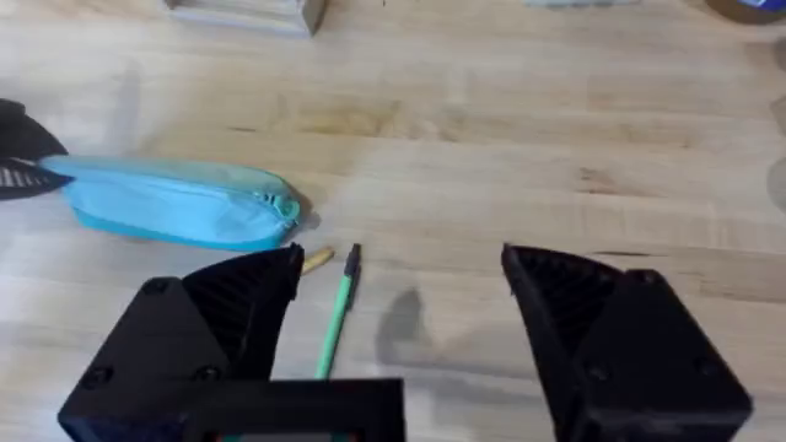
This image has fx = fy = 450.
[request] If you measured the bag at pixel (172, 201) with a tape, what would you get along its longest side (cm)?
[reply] 22.7 centimeters
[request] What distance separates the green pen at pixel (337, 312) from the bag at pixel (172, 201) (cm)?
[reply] 17.6 centimeters
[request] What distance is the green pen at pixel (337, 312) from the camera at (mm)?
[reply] 422 millimeters
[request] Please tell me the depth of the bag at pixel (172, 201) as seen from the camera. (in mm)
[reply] 391 millimeters
